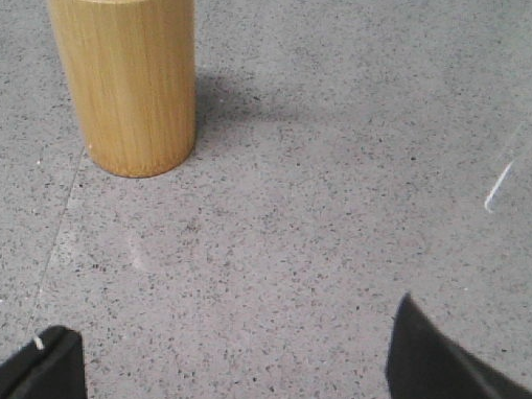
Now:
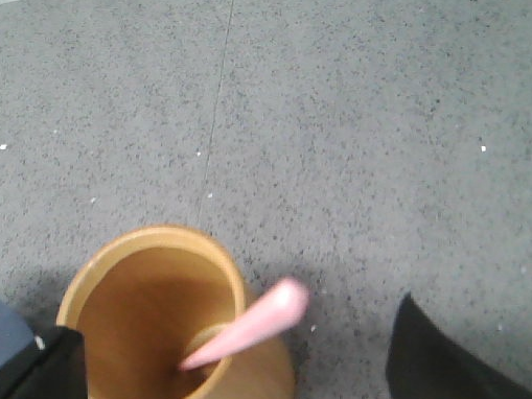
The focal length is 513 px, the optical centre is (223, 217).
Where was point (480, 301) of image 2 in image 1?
[332, 96]
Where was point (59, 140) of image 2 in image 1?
out of view
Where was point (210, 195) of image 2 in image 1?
hidden
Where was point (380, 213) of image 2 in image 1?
[266, 47]
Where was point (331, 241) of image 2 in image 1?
[228, 60]
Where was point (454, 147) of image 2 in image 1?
[319, 16]
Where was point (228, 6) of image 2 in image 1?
out of view
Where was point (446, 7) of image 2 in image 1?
out of view
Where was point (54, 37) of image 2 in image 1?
out of view
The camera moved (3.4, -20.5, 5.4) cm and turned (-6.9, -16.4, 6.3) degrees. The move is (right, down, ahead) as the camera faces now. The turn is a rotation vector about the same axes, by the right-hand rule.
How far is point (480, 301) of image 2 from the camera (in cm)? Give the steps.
Match in image 1: (332, 96)
Lens distortion: small
Corrected for the turn = (332, 96) rotated by (6.9, 16.4, -6.3) degrees = (488, -11)
Shift in y = -11 − 301 = -312 px
Pixels from centre = -11 − 217 = -228 px
Depth = (focal length × move down − pixels from centre × move ahead) / shift = (513 × (-20.5) − (-228) × 5.4) / (-312) = (-10516.5 − (-1231.2)) / (-312) = -9285.3 / (-312) = 29.8 cm
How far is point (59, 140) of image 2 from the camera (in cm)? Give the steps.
Match in image 1: out of view, so can't triangulate
Depth by eye ≈ 46.9 cm
